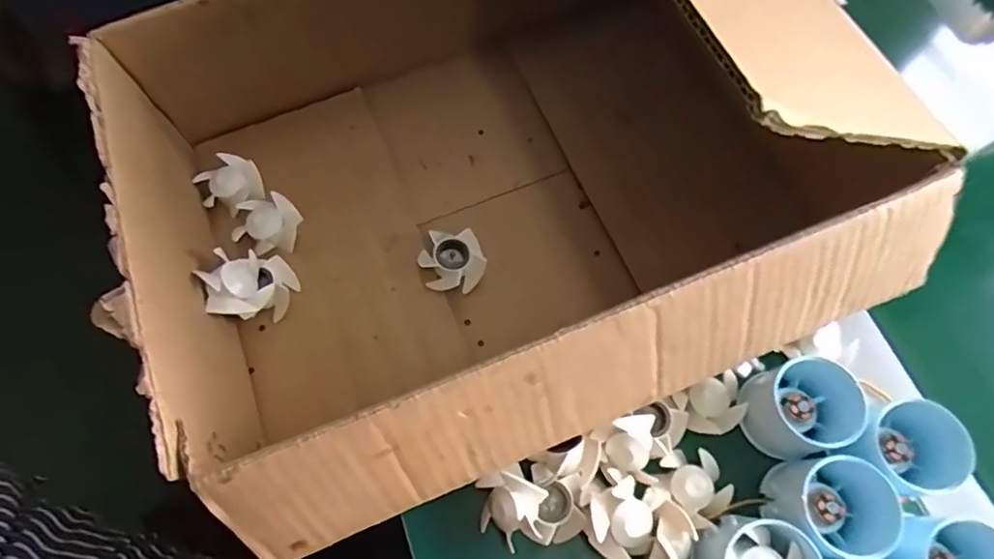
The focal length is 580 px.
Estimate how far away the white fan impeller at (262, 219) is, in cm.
39.9
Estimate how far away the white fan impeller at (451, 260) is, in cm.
38.8
